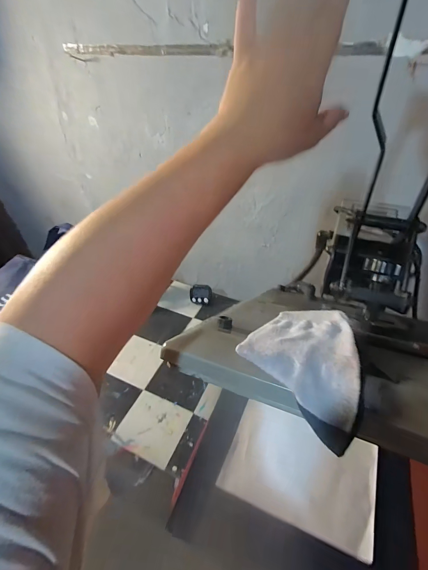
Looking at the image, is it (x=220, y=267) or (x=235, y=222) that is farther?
(x=220, y=267)

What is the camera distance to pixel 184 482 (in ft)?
1.468

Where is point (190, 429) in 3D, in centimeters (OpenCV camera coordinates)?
(-5.1, 31.8, 65.7)

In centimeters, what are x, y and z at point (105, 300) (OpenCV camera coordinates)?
(-6.8, 1.0, 18.8)

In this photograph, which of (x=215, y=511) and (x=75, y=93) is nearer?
(x=215, y=511)

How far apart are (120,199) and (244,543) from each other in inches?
18.26

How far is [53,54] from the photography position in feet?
2.653

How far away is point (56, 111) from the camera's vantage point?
90.5 cm

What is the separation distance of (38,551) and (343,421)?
200mm

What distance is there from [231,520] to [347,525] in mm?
157

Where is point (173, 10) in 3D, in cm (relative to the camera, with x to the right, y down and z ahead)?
(-8.6, -58.1, 63.2)

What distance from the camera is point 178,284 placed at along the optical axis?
1014 mm

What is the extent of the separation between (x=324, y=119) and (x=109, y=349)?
242 millimetres

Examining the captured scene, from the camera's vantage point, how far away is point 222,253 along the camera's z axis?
0.995 m

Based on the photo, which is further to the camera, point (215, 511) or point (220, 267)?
point (220, 267)

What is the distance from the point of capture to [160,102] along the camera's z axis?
2.503 ft

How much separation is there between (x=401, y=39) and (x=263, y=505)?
78.2 centimetres

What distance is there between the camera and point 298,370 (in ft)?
0.813

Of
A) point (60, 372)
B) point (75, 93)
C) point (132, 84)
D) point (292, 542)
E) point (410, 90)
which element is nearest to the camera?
point (60, 372)

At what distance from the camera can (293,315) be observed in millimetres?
357

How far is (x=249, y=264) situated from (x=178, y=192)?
0.756 meters

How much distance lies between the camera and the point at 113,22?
691 mm

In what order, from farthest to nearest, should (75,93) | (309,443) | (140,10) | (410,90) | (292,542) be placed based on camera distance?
(75,93) → (140,10) → (410,90) → (309,443) → (292,542)
